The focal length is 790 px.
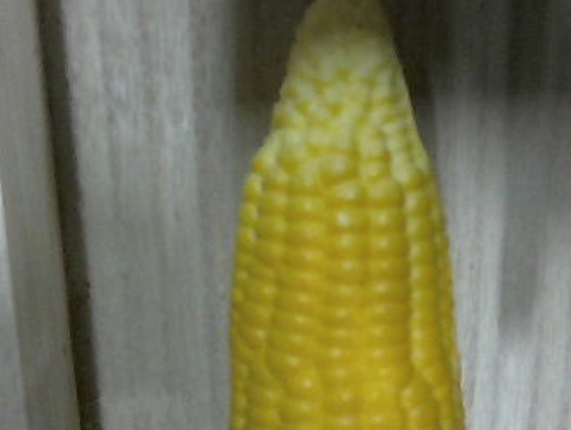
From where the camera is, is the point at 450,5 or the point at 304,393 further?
the point at 450,5

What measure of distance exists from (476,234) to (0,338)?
0.100 metres

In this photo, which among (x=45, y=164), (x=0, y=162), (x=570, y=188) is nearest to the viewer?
(x=0, y=162)

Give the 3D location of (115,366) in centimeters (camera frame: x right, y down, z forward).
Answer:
(-3.6, 3.2, 17.1)

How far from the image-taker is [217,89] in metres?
0.158

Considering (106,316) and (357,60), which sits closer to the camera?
(357,60)

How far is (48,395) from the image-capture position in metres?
0.146

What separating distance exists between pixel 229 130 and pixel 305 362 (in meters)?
0.055

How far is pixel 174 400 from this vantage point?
0.576 feet

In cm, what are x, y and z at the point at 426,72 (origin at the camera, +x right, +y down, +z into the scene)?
(2.9, -2.9, 16.2)

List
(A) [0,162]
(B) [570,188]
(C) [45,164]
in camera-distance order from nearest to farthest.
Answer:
(A) [0,162] → (C) [45,164] → (B) [570,188]

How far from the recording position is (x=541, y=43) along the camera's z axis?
0.162 m

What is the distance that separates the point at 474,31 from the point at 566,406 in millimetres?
91

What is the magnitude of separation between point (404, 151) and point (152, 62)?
5.6cm

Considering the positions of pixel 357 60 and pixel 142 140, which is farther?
pixel 142 140

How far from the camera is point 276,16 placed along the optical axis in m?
0.156

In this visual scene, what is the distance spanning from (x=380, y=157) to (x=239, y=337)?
39 mm

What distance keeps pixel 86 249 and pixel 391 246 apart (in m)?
0.069

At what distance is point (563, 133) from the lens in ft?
0.553

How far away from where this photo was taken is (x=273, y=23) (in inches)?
6.14

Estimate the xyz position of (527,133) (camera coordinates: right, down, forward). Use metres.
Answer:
(0.052, -0.017, 0.168)

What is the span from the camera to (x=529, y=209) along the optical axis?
0.173 metres

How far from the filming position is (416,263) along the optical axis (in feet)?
0.418
